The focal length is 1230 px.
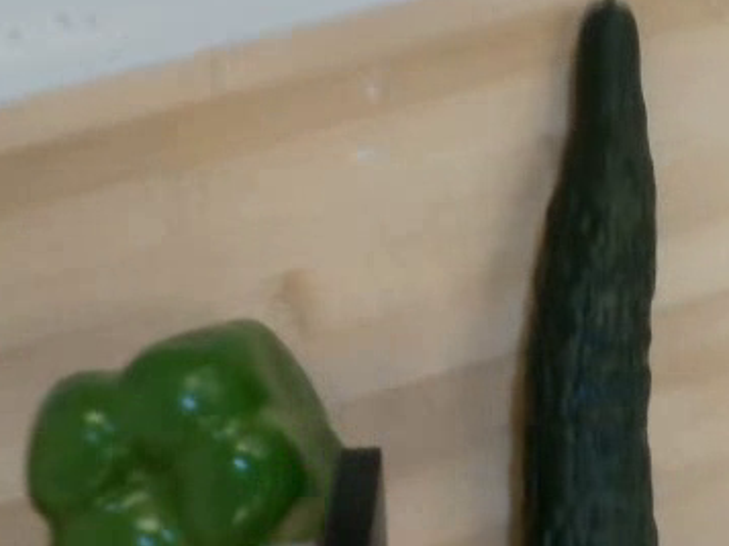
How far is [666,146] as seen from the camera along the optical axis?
40.0 cm

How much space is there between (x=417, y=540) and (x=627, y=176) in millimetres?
122

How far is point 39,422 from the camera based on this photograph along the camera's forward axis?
29.4 centimetres

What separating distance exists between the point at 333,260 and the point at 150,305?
0.059 meters

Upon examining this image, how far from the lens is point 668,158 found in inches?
15.67

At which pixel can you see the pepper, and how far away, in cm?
(172, 459), 28.2 cm

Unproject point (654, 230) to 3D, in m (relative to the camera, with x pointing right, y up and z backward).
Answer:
(0.085, 0.013, -0.358)

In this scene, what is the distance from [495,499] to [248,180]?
13.3 centimetres

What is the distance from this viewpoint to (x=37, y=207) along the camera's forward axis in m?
0.410

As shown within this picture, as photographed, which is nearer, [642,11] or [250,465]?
[250,465]

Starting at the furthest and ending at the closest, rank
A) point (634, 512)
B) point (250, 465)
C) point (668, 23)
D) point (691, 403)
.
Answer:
1. point (668, 23)
2. point (691, 403)
3. point (634, 512)
4. point (250, 465)

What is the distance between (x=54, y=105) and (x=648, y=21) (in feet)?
0.675

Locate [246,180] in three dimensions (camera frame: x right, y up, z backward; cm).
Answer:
(-3.9, 3.0, -40.7)

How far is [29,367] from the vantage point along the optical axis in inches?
15.11

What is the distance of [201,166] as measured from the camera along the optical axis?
16.17 inches

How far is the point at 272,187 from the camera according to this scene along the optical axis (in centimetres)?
40.5

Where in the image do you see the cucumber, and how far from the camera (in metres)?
[595, 373], 0.327 metres

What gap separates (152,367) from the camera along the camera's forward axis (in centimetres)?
28.8

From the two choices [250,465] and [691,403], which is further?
[691,403]
